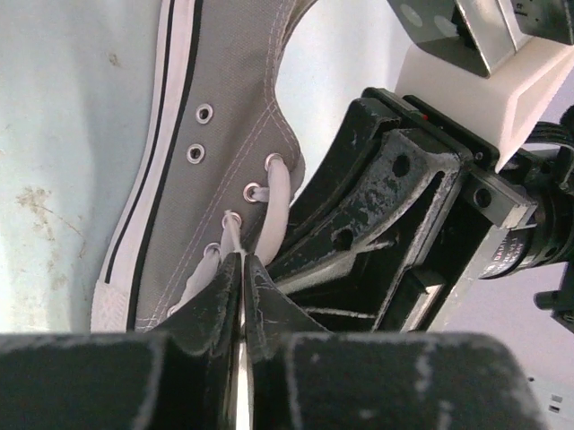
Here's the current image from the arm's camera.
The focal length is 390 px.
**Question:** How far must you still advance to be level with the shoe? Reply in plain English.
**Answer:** The shoe: 1.8 inches.

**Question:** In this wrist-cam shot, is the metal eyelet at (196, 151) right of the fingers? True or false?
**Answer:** False.

